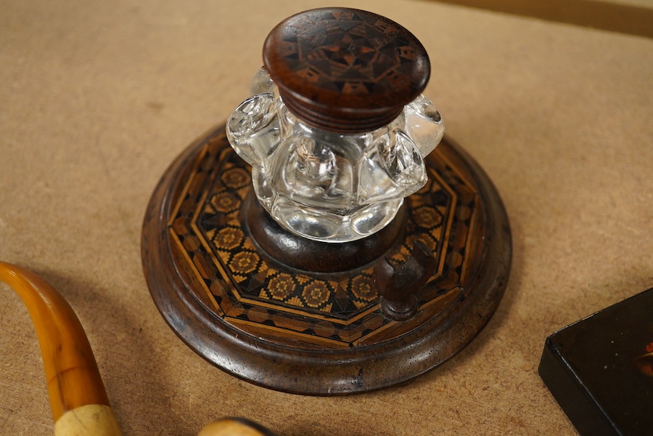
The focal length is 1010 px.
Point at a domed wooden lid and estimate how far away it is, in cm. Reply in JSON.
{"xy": [345, 67], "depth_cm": 33.3}
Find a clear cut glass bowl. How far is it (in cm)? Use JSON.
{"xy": [331, 164], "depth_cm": 35.9}
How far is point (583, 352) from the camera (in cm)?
36.0
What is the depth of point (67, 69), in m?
0.51
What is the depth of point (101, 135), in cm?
47.2
